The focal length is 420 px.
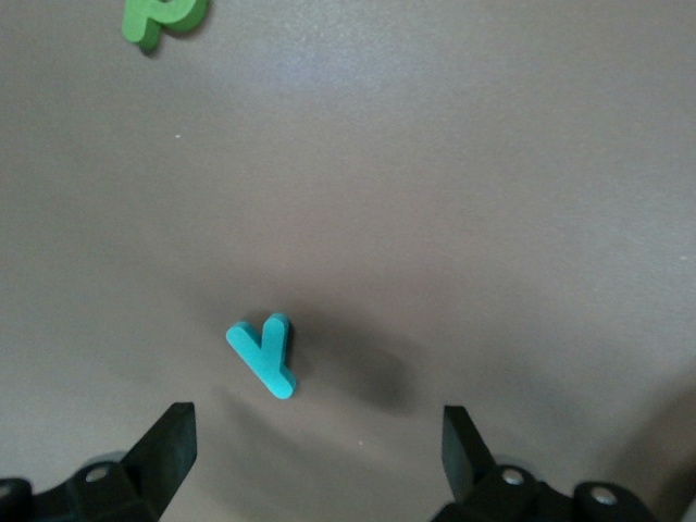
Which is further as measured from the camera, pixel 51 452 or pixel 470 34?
pixel 51 452

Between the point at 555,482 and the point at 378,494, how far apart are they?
7.2cm

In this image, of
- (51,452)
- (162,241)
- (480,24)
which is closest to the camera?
(480,24)

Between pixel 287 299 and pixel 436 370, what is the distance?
0.065 metres

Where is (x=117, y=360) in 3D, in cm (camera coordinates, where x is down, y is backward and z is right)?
(4.1, -17.7, -9.8)

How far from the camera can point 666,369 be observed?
157 mm

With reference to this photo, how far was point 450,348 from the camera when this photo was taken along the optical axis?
0.535ft

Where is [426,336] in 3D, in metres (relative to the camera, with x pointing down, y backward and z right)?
(0.029, -0.163, 0.029)

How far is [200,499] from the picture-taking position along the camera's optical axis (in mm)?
186

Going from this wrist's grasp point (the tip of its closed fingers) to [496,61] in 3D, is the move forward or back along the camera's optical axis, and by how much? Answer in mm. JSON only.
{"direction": "back", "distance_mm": 20}

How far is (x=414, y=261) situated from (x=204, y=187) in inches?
3.32

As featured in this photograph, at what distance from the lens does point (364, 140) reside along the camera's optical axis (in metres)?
0.152

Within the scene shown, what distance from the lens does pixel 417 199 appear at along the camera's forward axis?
154 mm

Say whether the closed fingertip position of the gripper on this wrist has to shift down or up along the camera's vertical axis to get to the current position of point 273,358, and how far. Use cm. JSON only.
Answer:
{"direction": "up", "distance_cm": 2.3}

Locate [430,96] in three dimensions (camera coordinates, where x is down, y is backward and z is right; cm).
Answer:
(-5.8, -14.7, 2.8)

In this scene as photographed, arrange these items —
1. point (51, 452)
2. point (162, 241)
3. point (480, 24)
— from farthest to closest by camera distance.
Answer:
point (51, 452)
point (162, 241)
point (480, 24)

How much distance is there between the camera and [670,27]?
0.450ft

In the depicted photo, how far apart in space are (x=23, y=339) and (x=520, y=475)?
198 millimetres

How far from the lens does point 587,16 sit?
0.139m

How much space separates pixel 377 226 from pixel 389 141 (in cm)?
3.1

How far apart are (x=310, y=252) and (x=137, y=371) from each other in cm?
9.1

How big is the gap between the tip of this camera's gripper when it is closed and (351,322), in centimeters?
3.8

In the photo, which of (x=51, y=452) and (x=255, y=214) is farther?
(x=51, y=452)

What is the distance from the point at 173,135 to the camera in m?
0.157

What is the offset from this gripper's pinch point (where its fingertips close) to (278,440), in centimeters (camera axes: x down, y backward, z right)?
(1.5, -1.3, -1.9)

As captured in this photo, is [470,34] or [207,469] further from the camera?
[207,469]

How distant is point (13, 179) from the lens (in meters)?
0.166
